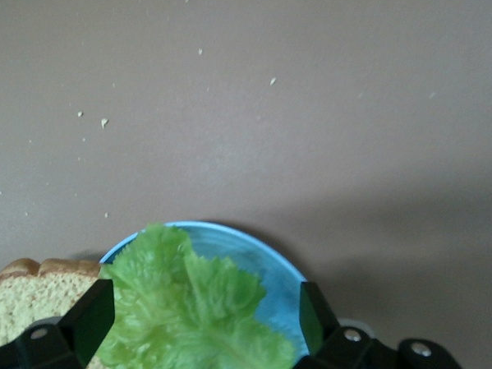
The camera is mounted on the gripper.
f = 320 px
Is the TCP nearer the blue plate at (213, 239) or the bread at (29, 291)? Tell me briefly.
Nearer: the blue plate
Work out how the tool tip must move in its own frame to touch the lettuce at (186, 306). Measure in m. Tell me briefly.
Estimate: 0.018m to the left, 0.031m down and 0.037m forward.
